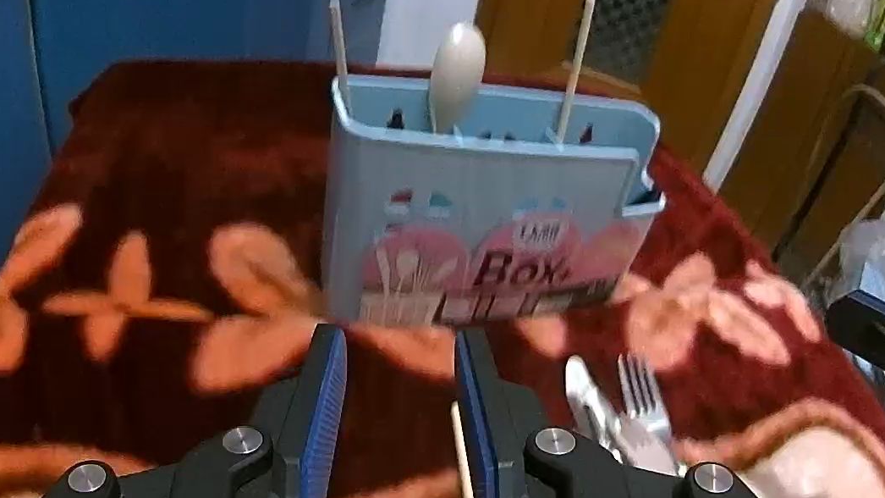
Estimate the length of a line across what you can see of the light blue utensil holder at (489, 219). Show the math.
Real size ≈ 12.8 cm
Opposite edges: (488, 319), (501, 87)
Apparent size = √((501 - 488)² + (319 - 87)²) = 232 px
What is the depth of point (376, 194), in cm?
22.7
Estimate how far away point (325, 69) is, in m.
0.51
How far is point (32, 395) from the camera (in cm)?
18.8
